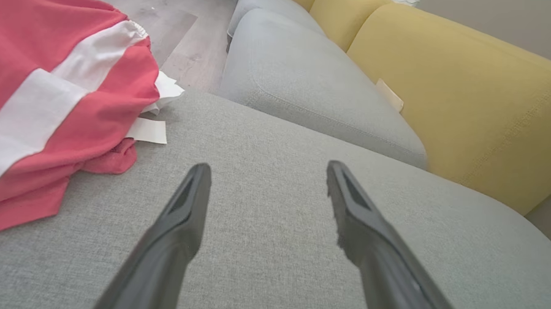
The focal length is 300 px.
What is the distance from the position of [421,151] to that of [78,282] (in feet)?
2.785

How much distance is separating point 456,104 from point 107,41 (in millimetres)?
908

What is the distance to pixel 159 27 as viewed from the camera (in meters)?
1.703

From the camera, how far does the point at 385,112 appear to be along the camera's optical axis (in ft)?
2.930

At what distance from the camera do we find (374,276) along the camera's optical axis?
0.071m

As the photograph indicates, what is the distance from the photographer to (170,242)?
73 millimetres

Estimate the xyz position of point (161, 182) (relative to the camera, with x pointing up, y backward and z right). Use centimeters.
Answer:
(-2.5, -26.1, -10.0)

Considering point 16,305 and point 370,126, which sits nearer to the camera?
point 16,305

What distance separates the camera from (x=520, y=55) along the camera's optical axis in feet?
2.574

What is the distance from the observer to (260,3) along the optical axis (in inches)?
68.52

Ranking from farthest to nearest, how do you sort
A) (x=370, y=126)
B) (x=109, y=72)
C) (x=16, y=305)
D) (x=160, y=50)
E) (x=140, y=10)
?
(x=140, y=10) > (x=160, y=50) > (x=370, y=126) > (x=109, y=72) > (x=16, y=305)

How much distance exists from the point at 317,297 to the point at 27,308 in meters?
0.192

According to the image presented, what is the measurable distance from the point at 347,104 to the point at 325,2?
191.3 centimetres

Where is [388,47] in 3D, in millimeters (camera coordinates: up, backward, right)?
(472, -1309, 497)

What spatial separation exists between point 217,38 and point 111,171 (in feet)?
6.495

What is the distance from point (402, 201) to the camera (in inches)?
16.58

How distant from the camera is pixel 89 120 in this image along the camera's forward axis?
0.219 m

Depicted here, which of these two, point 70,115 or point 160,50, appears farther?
point 160,50

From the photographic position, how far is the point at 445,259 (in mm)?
351

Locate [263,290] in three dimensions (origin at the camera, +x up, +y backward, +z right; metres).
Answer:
(-0.102, -0.226, -0.009)

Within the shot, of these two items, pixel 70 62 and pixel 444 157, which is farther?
pixel 444 157

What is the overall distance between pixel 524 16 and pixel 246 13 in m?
1.198

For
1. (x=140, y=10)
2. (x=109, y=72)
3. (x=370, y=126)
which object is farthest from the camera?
(x=140, y=10)
